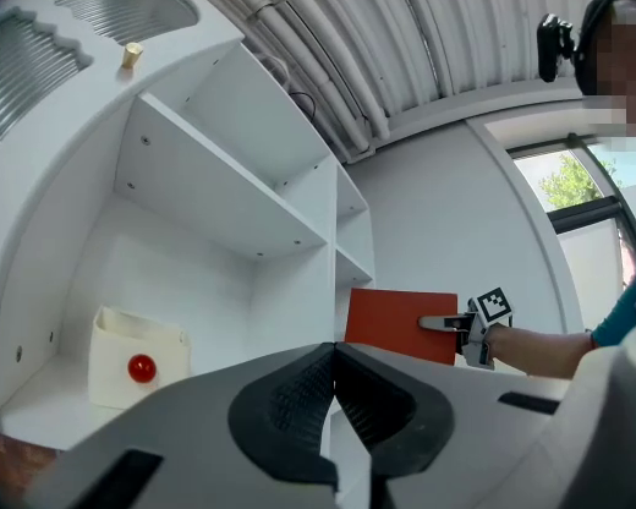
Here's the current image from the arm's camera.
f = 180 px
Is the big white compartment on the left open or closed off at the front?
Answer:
It is open at the front, so you can see inside.
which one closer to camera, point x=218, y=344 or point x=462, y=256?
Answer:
Weighing point x=218, y=344 against point x=462, y=256 for camera distance, the nearer is point x=218, y=344.
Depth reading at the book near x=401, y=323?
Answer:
From where the picture was taken, the book near x=401, y=323 is about 36.3 cm away.
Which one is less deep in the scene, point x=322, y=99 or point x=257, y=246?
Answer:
Between point x=322, y=99 and point x=257, y=246, the one closer to the camera is point x=257, y=246.
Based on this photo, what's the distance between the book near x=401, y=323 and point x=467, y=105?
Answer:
The straight-line distance between the book near x=401, y=323 and point x=467, y=105 is 155.5 cm.
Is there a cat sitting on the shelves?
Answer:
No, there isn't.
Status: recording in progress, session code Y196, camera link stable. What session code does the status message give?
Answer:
The session code is Y196.
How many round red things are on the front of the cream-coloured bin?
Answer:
There is one round red thing on it.
